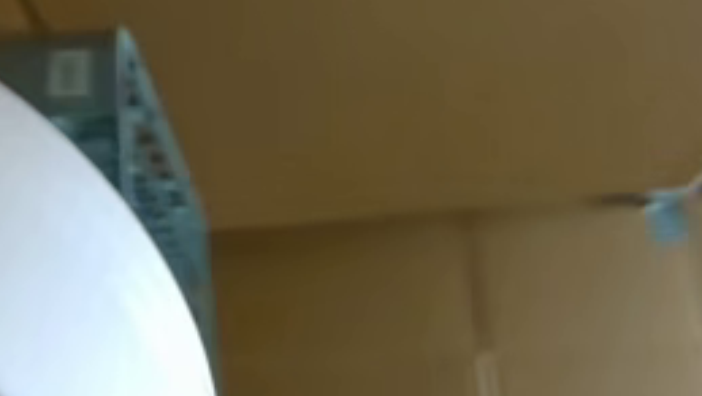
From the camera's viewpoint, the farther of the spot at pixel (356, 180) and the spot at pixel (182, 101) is the spot at pixel (356, 180).
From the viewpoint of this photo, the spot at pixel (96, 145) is 55 cm away.
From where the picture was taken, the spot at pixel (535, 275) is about 126 cm away.
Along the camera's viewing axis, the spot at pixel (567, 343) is 123 cm out.
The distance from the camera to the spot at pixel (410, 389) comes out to 120 cm.
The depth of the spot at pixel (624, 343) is 124 cm.
